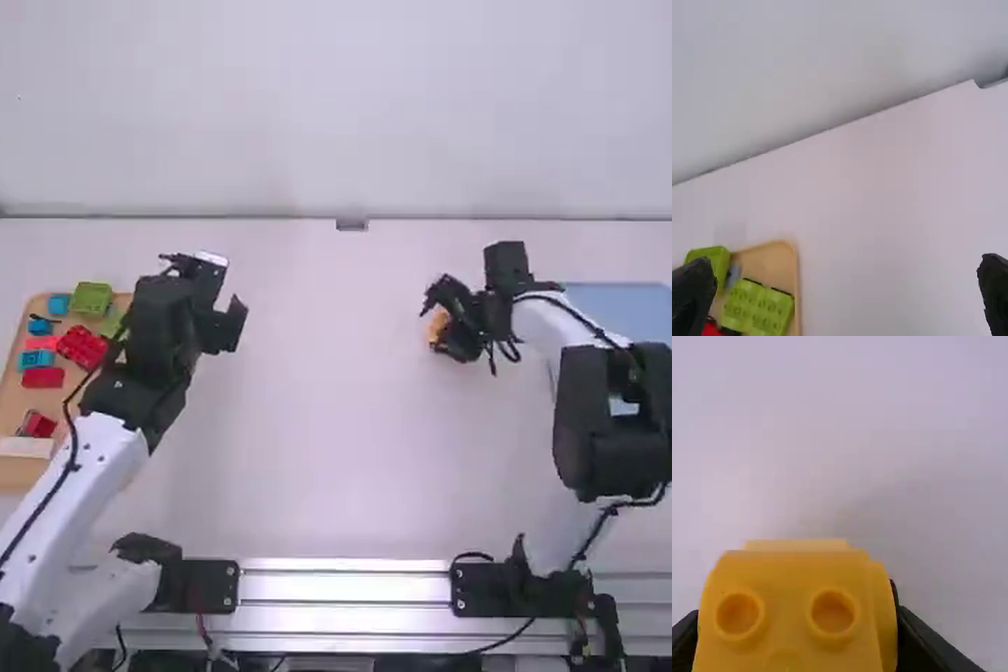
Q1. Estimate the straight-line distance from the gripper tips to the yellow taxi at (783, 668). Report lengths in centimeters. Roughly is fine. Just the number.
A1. 3

